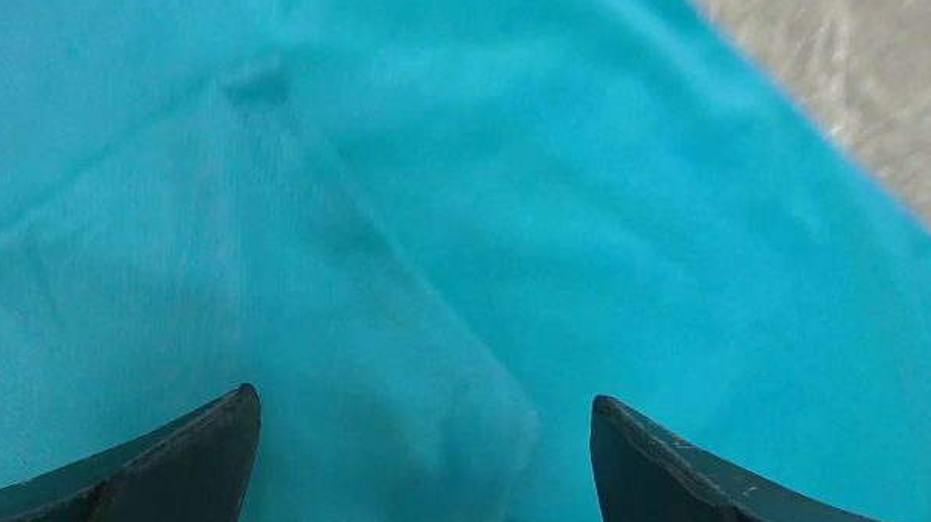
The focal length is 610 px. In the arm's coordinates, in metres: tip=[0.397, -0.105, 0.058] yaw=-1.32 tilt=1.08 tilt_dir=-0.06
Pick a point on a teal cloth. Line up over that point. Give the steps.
Teal cloth: at (439, 203)
Going straight down, the gripper lands at: (371, 405)
Gap right in the picture ~ 0.023 m
Gap up in the picture ~ 0.065 m
Picture right, in the arm's axes = (cos(yaw), sin(yaw)) = (cos(-1.32), sin(-1.32)) = (0.248, -0.969)
Picture up, in the arm's axes = (-sin(yaw), cos(yaw)) = (0.969, 0.248)
Move = gap right * picture right + gap up * picture up = 0.023 * (0.248, -0.969) + 0.065 * (0.969, 0.248) = (0.069, -0.006) m
Target = tip + move = (0.397, -0.105) + (0.069, -0.006) = (0.466, -0.111) m
Length of the move = sqrt(0.069**2 + (-0.006)**2) = 0.069 m
Already lined up (within 0.02 m)? 0.069 >= 0.02, so no
